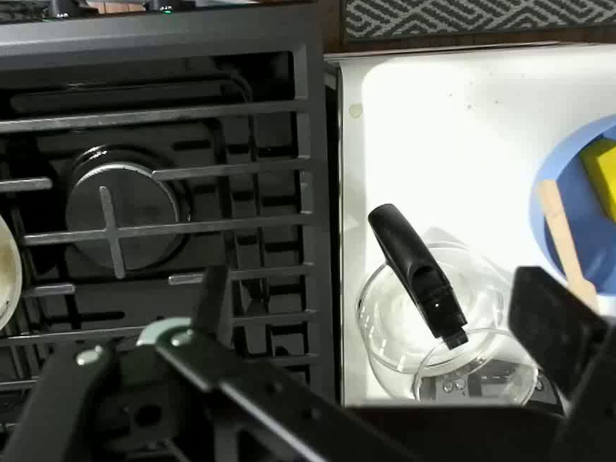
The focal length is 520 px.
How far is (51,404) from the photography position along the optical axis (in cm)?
9.2

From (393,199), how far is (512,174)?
112 millimetres

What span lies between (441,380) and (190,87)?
388 millimetres

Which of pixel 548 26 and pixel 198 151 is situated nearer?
pixel 198 151

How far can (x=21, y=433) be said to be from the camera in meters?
0.085

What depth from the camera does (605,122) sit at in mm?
474

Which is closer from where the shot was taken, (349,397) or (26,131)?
(26,131)

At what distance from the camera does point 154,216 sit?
0.496 m

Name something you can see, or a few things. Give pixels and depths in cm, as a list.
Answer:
- bench (420, 135): 48.3 cm
- plastic handle (415, 270): 40.4 cm
- patterned rug (534, 0): 129.0 cm
- stick (562, 238): 47.3 cm

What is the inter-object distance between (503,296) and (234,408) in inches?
19.27

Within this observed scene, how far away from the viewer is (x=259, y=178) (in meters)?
0.493

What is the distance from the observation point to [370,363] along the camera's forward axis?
0.560 meters

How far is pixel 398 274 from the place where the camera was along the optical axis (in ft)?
1.380

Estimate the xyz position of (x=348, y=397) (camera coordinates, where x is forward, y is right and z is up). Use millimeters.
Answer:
(581, 44, -183)

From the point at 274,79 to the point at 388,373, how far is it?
1.069 ft

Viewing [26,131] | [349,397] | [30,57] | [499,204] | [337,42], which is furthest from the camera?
[337,42]

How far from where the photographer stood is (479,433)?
0.092m

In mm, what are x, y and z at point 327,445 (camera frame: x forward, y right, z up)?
(77, 3, -31)
